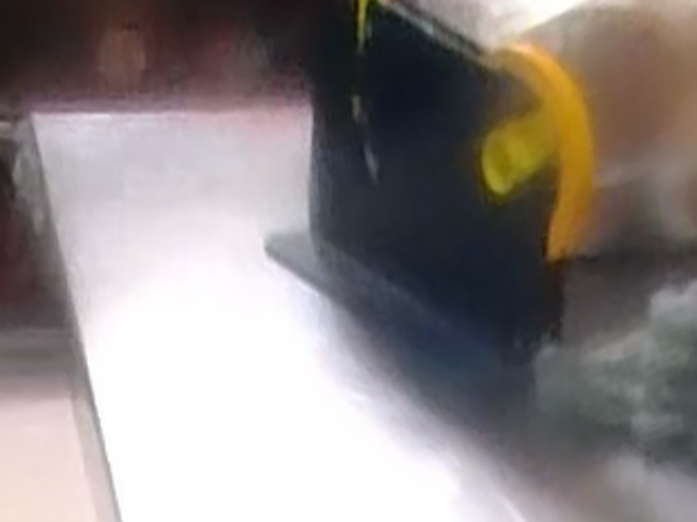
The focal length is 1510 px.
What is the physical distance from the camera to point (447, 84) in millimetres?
693

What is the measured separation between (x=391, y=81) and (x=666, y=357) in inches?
7.52

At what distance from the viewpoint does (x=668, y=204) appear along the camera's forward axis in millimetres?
767

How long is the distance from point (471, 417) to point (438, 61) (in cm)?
17.1

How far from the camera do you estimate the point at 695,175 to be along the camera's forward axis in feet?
2.50

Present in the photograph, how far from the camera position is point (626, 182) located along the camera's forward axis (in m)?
0.75

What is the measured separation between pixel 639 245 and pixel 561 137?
19.7 cm

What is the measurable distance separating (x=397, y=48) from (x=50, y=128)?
11.20 inches

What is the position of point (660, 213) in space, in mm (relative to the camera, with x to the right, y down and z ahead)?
(160, -24, 767)

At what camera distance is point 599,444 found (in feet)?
2.04

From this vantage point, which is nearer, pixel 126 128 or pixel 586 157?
pixel 586 157

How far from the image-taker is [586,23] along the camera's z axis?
716 millimetres

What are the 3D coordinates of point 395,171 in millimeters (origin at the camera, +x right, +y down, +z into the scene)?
(23, -44, 750)

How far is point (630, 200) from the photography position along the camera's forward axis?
75.9 cm

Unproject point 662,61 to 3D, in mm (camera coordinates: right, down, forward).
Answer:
(152, -97, 724)

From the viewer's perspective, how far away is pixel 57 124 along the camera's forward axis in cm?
89.0

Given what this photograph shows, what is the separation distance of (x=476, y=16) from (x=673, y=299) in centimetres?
20.7

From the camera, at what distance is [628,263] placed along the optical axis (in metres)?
0.78

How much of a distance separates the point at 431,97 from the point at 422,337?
0.13 meters
